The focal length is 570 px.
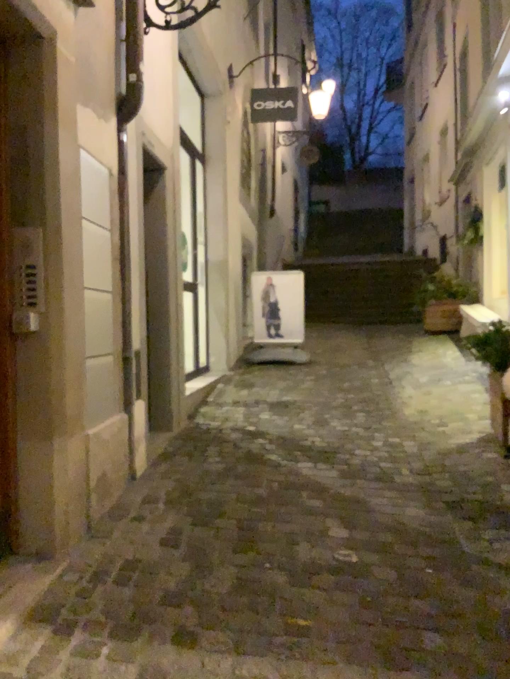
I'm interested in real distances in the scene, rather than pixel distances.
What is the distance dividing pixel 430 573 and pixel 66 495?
151cm

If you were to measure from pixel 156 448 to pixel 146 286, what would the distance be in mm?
1074

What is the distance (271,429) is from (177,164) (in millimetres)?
2288

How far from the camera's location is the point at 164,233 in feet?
13.9

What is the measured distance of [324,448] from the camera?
149 inches

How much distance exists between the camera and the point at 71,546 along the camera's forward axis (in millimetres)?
2383

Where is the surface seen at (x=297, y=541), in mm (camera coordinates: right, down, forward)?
(192, 920, 2508)

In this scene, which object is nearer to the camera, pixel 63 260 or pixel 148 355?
pixel 63 260

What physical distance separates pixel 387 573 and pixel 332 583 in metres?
0.25

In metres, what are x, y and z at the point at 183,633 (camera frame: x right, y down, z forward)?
(-0.23, 0.99, 1.87)

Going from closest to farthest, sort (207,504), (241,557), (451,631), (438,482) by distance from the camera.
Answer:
(451,631)
(241,557)
(207,504)
(438,482)

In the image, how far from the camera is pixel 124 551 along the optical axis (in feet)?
7.82

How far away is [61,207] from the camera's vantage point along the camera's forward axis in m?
2.35

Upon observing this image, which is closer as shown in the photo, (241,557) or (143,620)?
(143,620)

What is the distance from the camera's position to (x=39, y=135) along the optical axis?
2303mm

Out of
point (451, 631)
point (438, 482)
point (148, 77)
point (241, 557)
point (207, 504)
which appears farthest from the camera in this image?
point (148, 77)

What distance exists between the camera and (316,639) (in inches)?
73.4

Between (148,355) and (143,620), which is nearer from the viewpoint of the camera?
(143,620)

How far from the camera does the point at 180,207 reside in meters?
4.74

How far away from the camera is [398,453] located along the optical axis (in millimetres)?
3682

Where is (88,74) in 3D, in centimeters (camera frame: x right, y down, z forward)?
(-78, -121, 268)

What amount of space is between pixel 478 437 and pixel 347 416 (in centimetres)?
102

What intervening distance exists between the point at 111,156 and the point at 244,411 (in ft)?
7.97
